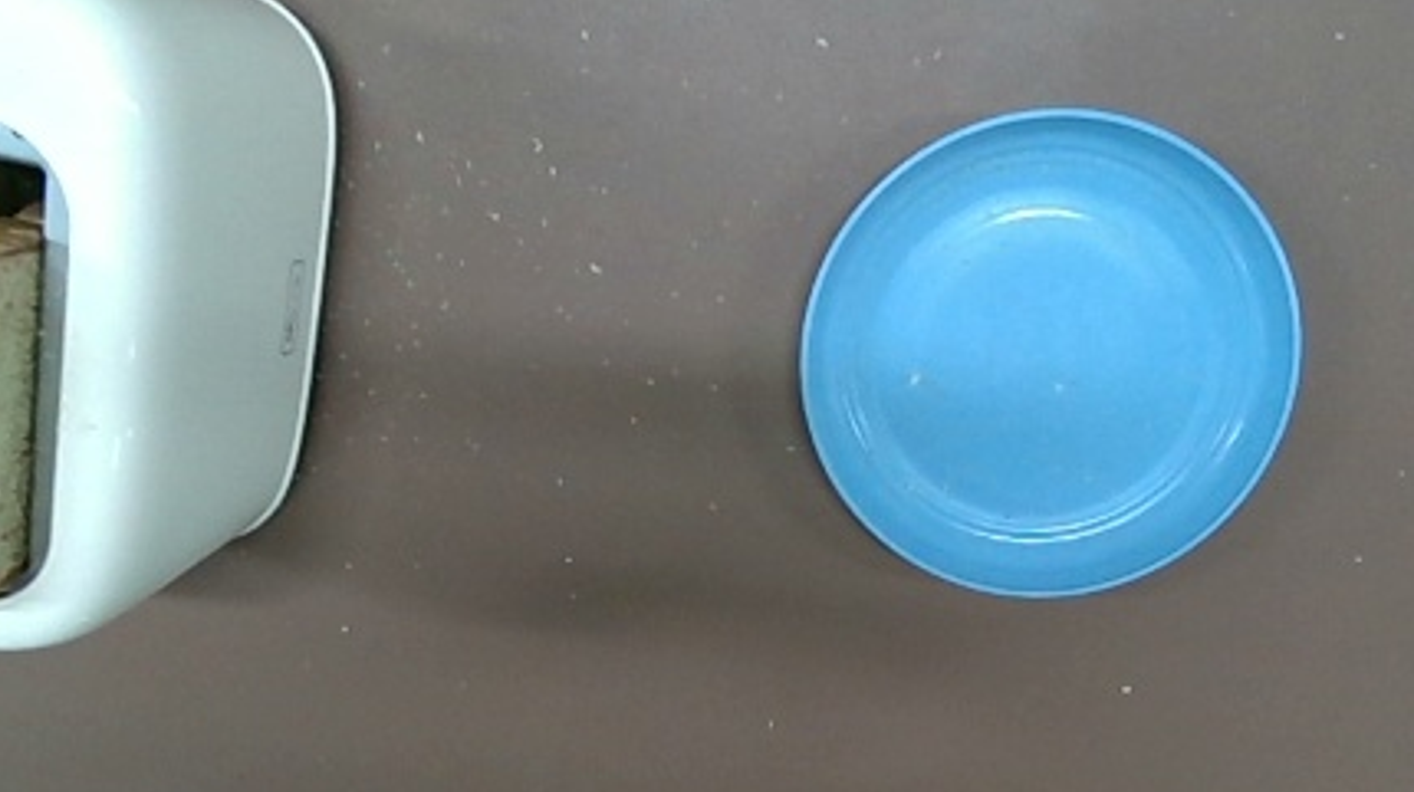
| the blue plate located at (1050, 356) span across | 19.8 cm |
